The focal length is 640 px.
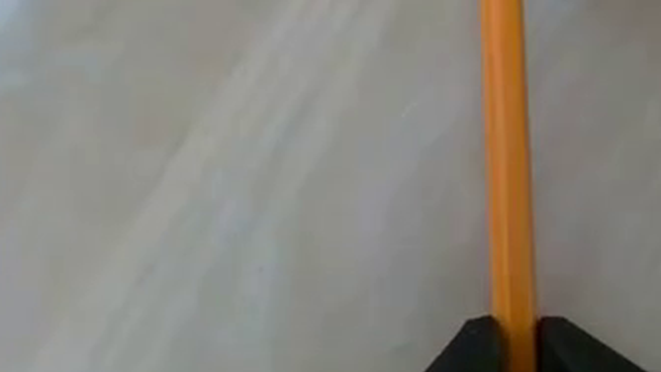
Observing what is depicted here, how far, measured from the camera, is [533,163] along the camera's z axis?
115 millimetres

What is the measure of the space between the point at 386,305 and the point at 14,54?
92 mm

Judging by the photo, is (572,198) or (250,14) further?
(250,14)

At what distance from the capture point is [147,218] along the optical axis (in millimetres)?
132

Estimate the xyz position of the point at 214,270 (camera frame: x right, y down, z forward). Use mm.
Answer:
(-21, 16, 126)

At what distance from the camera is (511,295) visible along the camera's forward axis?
96 millimetres

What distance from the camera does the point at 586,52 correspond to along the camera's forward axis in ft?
0.380

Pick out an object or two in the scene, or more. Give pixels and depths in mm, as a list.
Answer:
- orange pencil (503,101): 98 mm

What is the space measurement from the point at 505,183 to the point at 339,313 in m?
0.041

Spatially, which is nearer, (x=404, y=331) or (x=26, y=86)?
(x=404, y=331)

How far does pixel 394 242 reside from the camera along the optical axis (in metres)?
0.119

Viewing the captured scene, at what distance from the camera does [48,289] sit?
0.439ft

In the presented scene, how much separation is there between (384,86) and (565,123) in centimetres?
3.5

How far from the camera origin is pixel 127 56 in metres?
0.139

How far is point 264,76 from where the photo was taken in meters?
0.131

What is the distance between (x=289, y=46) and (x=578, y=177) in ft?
0.201

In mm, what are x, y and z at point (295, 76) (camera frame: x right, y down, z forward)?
(-6, -21, 130)
